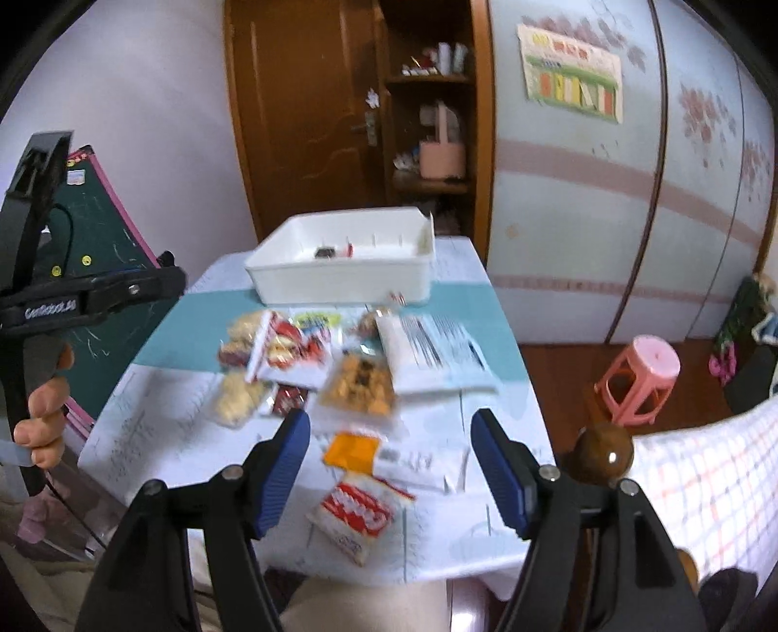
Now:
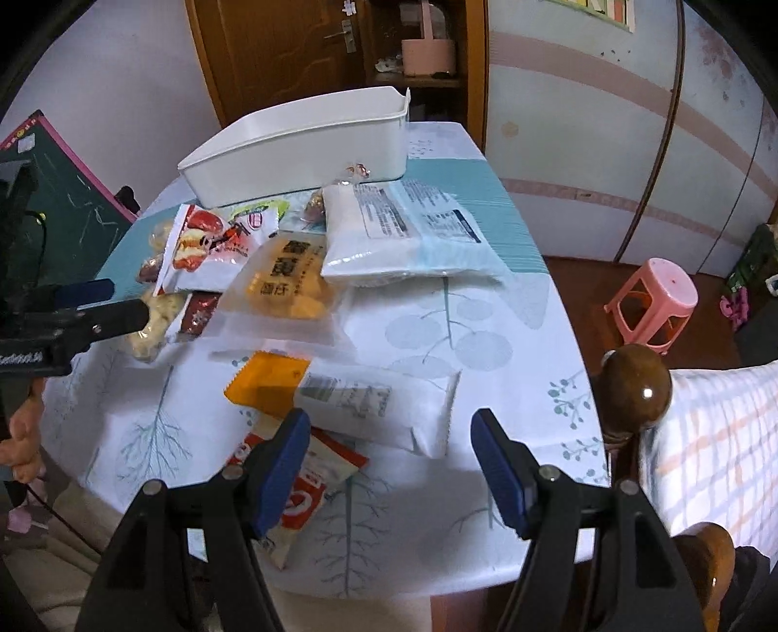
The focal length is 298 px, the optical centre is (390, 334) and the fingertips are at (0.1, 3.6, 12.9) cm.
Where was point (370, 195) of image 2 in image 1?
[413, 329]
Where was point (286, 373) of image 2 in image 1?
[366, 446]
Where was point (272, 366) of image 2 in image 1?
[355, 441]
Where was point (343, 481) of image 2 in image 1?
[402, 508]
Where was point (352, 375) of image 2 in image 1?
[408, 447]
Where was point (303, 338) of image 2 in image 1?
[377, 425]
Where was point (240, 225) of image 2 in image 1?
[316, 338]
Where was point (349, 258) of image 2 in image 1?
[409, 381]
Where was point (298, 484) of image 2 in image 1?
[376, 510]
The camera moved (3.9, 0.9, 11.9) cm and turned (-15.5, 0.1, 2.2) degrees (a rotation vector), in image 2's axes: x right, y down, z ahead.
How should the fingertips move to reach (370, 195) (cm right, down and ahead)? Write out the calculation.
Same point in image 1: (413, 329)
Lens distortion: too large to triangulate
Estimated depth ≈ 21.8 cm
Right of the camera ≈ -1.5 cm
Down from the camera ≈ -11.1 cm
Offset = (right, down, depth) − fingertips = (-1.5, -11.1, 21.8) − (0.1, 3.6, 12.9) = (-1.6, -14.7, 8.9) cm
Between the fingers? no
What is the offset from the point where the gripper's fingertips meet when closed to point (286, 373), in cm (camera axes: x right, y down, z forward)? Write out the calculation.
Same point in image 1: (366, 446)
Lens distortion: small
Corrected for the turn = (366, 446) rotated by (15.5, -0.1, -2.2) degrees = (370, 361)
Disparity in x = 370 − 286 = 84 px
Pixels from centre = 370 − 390 = -20 px
Depth = (focal length × move right − pixels from centre × move ahead) / disparity = (298 × 3.9 − (-20) × 11.9) / 84 = (1162.2 − (-238)) / 84 = 1400.2 / 84 = 16.7 cm
Right of the camera ≈ -6.1 cm
Down from the camera ≈ 2.3 cm
Offset = (right, down, depth) − fingertips = (-6.1, 2.3, 16.7) − (0.1, 3.6, 12.9) = (-6.2, -1.3, 3.8) cm
Between the fingers? no
